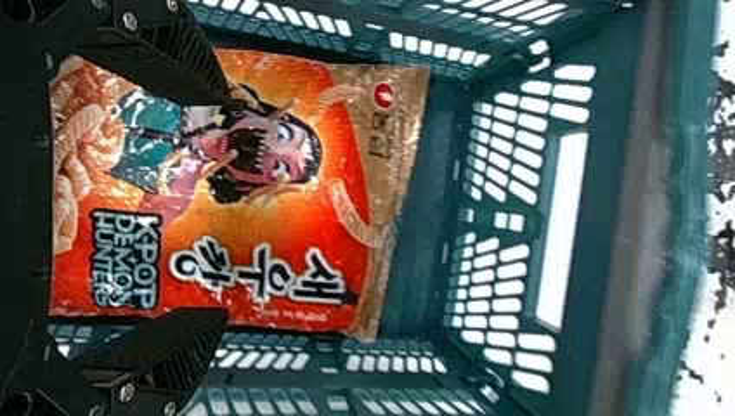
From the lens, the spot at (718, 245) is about 4 feet away.
